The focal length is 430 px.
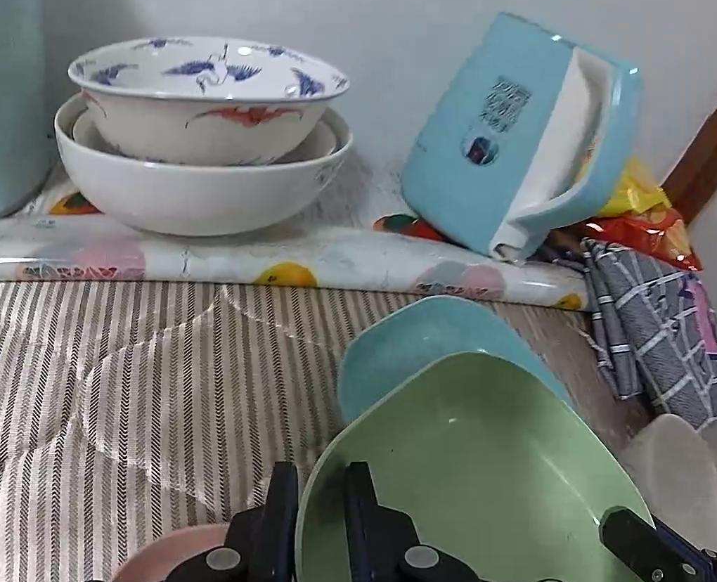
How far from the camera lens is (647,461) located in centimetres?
19.5

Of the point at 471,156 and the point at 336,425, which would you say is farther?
the point at 471,156

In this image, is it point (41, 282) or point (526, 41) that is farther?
point (526, 41)

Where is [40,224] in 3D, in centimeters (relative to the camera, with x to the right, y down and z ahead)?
(-20.1, -5.2, 22.1)

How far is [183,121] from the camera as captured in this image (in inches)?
7.51

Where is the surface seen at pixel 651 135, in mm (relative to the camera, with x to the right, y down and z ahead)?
(427, -246, 495)

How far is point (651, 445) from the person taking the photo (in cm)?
20.2

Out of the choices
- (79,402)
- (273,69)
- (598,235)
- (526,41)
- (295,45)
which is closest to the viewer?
(79,402)

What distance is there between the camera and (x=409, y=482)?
0.455 ft

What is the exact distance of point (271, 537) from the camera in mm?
77

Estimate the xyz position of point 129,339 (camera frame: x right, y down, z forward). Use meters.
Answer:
(-0.121, 0.023, 0.205)

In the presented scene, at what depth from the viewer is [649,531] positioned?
121 millimetres

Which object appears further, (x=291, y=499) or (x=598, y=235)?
(x=598, y=235)

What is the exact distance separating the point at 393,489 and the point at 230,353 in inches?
4.86

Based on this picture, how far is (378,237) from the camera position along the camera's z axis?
30.6 centimetres

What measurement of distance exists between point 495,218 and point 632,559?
26.2 cm

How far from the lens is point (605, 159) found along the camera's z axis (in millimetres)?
240

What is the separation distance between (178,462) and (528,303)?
28.8cm

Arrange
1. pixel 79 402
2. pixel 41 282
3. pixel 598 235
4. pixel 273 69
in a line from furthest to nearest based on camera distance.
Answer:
pixel 598 235 → pixel 273 69 → pixel 41 282 → pixel 79 402

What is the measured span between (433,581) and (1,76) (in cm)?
31.9

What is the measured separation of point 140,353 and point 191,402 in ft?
0.130

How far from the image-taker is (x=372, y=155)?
435 millimetres

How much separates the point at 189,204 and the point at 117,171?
0.042 metres
